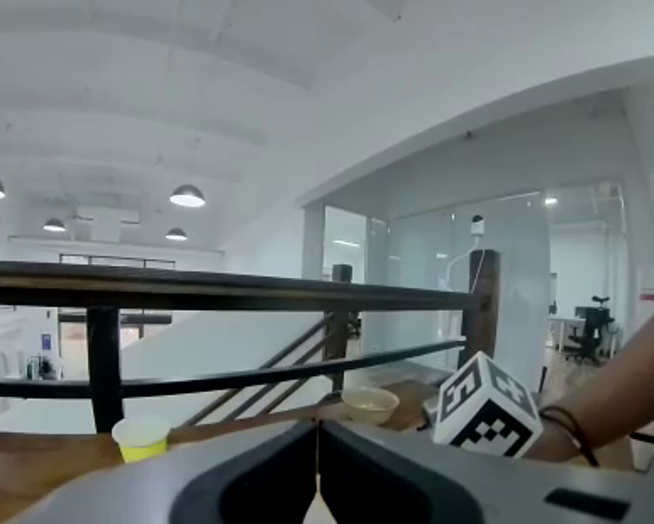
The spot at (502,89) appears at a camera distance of 1271 millimeters.
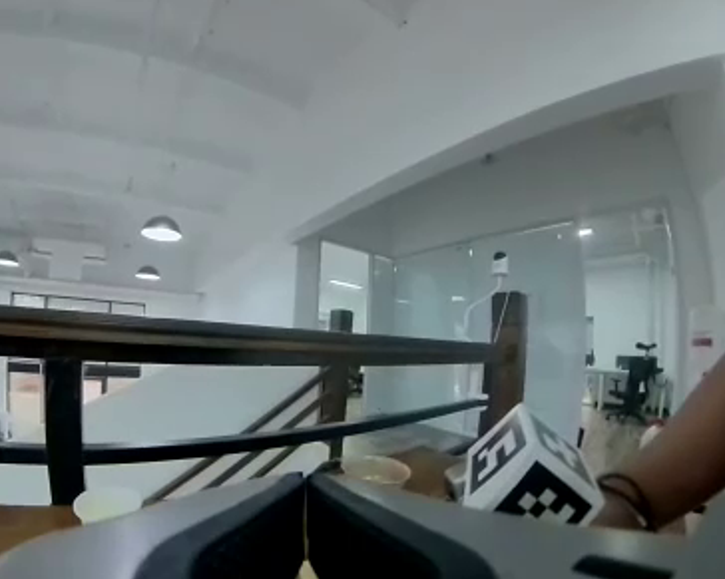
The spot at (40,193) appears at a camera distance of 3053 millimeters.
